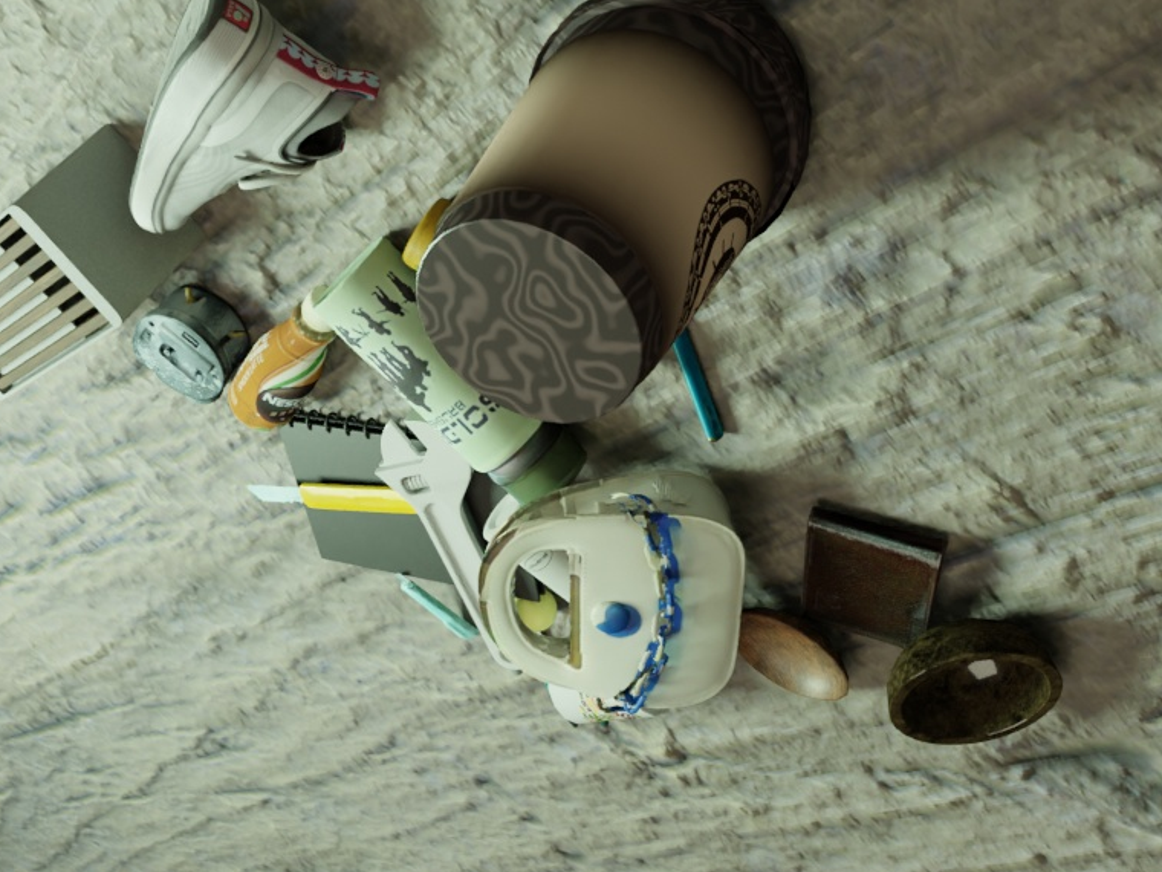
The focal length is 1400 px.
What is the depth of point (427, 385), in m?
1.015
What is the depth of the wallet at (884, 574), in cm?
104.2
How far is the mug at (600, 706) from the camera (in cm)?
123.2
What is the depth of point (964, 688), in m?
1.002
